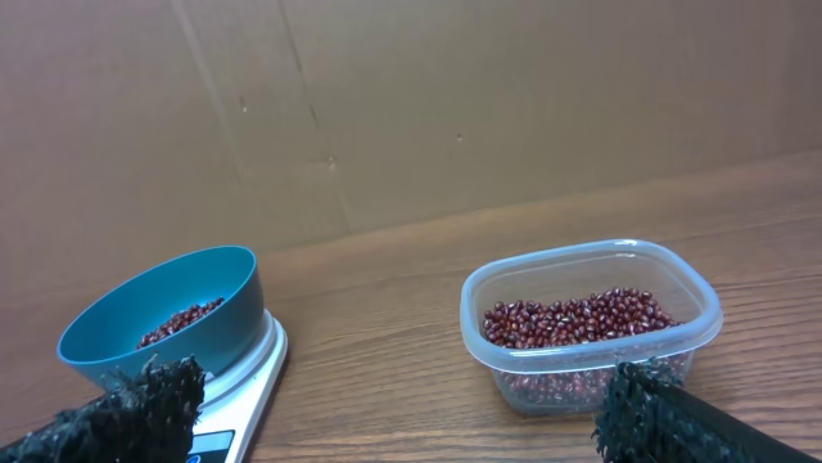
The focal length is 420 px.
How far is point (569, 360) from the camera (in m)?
0.24
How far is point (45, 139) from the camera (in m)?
0.64
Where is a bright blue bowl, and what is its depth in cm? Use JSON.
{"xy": [209, 274], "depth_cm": 44.6}
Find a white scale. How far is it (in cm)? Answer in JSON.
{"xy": [238, 390], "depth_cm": 35.2}
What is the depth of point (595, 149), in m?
0.57
